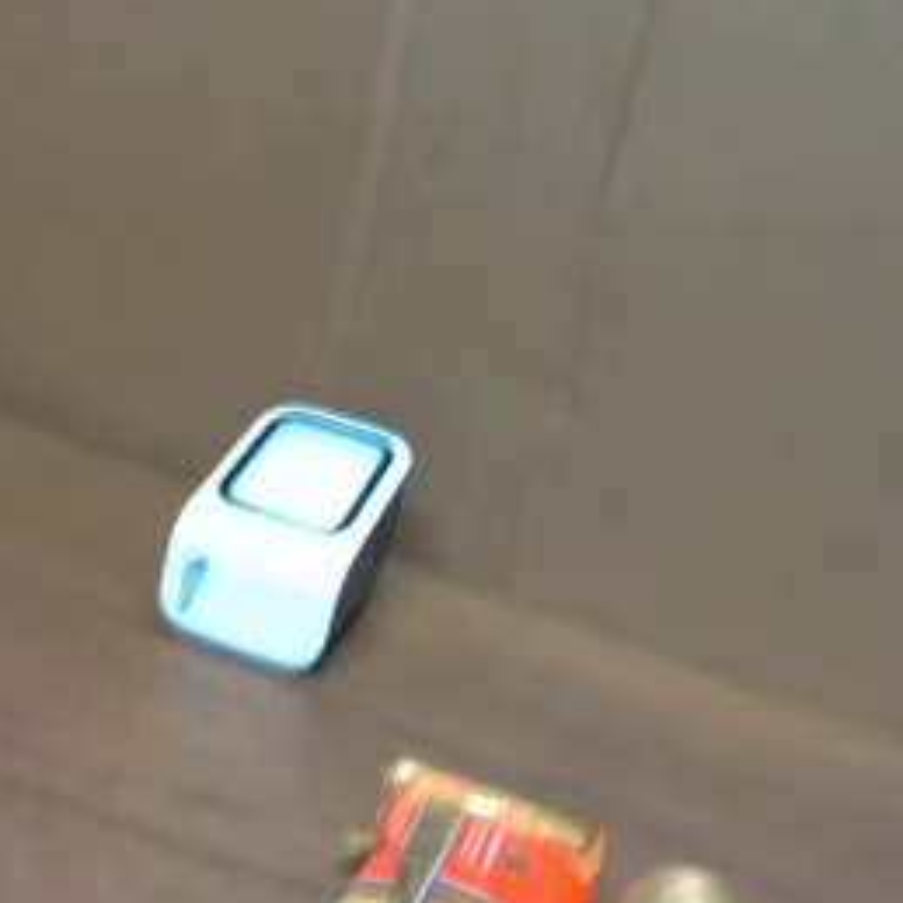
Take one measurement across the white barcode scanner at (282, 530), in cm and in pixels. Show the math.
Physical size: about 14.0 cm
Edges: (236, 655), (327, 413)
Size in pixels = sqrt((327 - 236)^2 + (655 - 413)^2) = 259 px
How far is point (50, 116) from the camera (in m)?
0.747
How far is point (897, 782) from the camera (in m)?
0.559
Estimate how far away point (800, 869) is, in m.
0.477
